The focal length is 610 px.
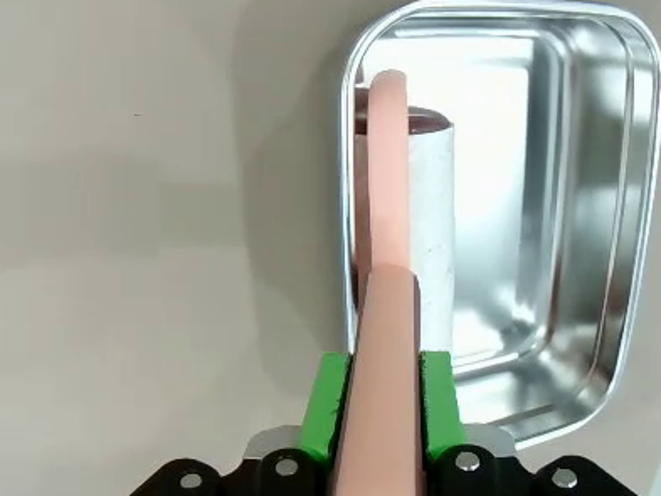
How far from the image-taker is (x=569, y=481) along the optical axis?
97 mm

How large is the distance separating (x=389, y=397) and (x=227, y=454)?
0.182m

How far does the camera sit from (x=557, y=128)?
256mm

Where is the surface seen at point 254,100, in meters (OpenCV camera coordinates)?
(-0.029, -0.056, 0.225)

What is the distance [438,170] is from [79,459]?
0.210 meters

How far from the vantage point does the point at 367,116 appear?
0.598 feet

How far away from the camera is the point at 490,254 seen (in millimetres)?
277

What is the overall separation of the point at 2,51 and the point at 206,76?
0.257 ft

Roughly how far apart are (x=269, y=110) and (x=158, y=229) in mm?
64

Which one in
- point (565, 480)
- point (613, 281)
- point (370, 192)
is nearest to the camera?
point (565, 480)

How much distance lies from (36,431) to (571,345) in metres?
0.256

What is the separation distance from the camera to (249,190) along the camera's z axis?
9.37 inches

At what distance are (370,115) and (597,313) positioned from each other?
0.498 ft

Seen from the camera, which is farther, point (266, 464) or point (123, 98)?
point (123, 98)

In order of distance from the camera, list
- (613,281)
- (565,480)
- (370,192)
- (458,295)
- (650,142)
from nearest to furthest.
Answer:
(565,480) < (370,192) < (650,142) < (613,281) < (458,295)

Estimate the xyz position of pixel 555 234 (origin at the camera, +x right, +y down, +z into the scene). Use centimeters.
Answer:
(10.6, -0.6, 27.5)

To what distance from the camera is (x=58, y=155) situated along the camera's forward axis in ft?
0.700

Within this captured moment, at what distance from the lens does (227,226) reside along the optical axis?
241 mm

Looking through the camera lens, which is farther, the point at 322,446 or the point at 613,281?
the point at 613,281

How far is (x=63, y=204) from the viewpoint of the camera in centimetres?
22.1

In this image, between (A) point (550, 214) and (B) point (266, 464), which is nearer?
(B) point (266, 464)

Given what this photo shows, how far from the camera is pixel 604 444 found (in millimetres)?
356

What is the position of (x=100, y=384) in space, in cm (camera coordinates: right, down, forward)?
(-10.2, 6.0, 25.2)
